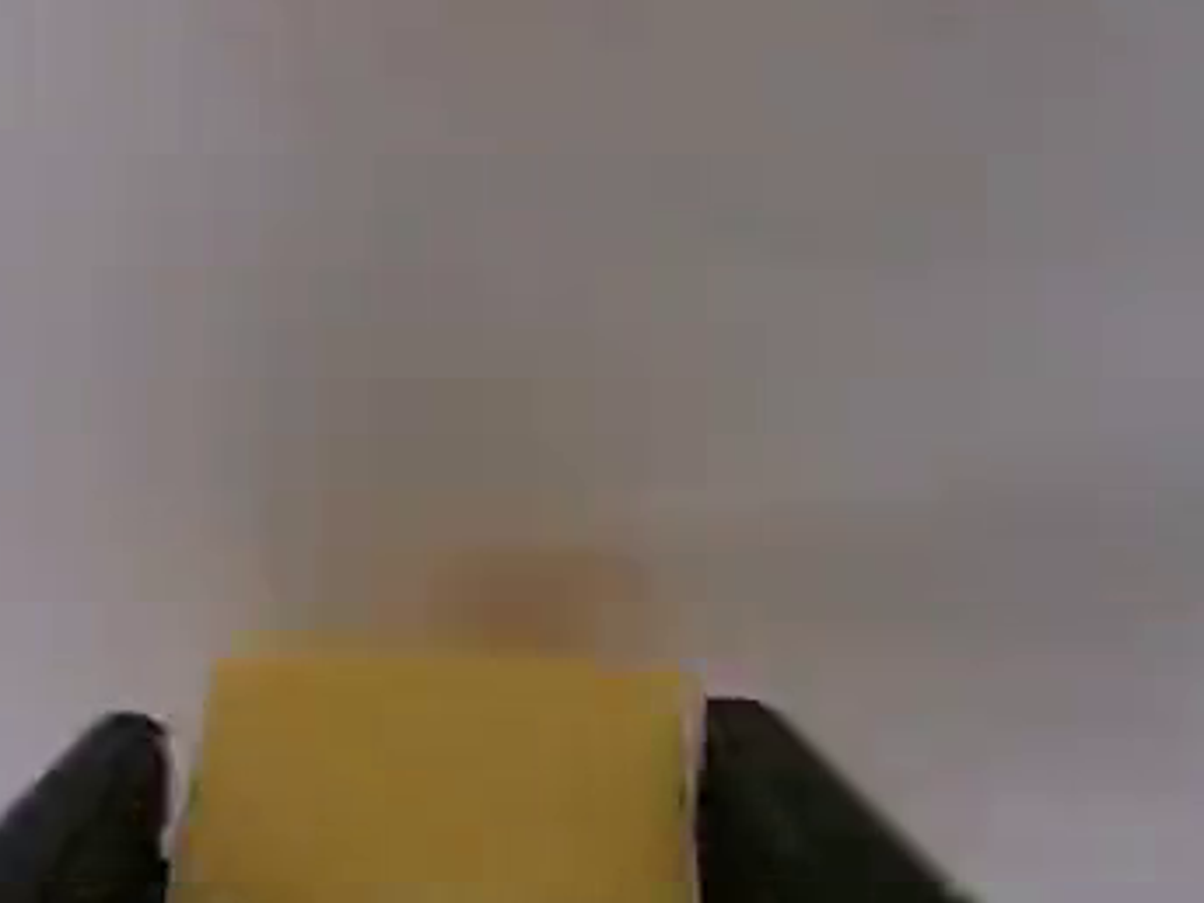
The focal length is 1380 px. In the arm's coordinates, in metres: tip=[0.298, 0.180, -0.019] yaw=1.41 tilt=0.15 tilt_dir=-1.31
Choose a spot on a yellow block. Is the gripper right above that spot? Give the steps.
Yellow block: at (435, 845)
Going straight down, the gripper lands at: (441, 785)
Gap right in the image ≈ 0.001 m
Gap up in the image ≈ 0.004 m
Image right, in the arm's axes = (cos(yaw), sin(yaw)) = (cos(1.41), sin(1.41)) = (0.160, 0.987)
Image up, in the arm's axes = (-sin(yaw), cos(yaw)) = (-0.987, 0.160)
Move = gap right × image right + gap up × image up = 0.001 × (0.160, 0.987) + 0.004 × (-0.987, 0.160) = (-0.004, 0.002) m
New position = tip + move = (0.298, 0.180) + (-0.004, 0.002) = (0.294, 0.182) m
Distance to move = √((-0.004)² + 0.002²) = 0.004 m
Lined up (within 0.02 m)? 0.004 < 0.02, so yes
